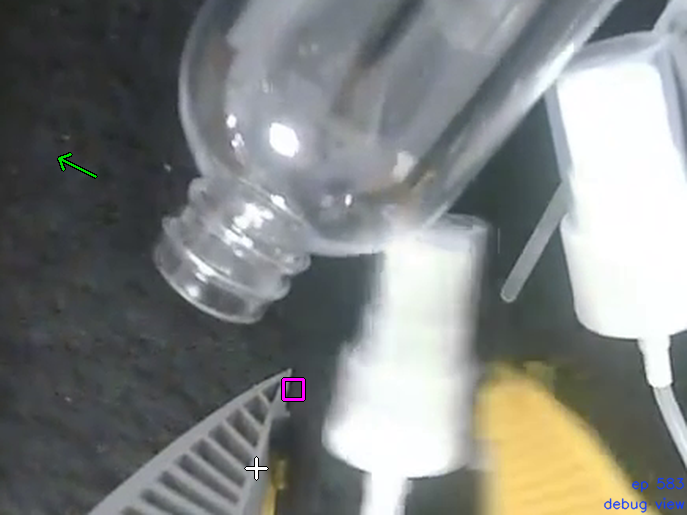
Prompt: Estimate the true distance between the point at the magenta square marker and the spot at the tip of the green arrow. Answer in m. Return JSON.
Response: {"answer_m": 0.062}

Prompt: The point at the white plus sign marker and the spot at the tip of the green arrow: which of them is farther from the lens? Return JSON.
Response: {"answer": "spot at the tip of the green arrow"}

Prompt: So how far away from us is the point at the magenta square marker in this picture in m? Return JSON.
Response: {"answer_m": 0.142}

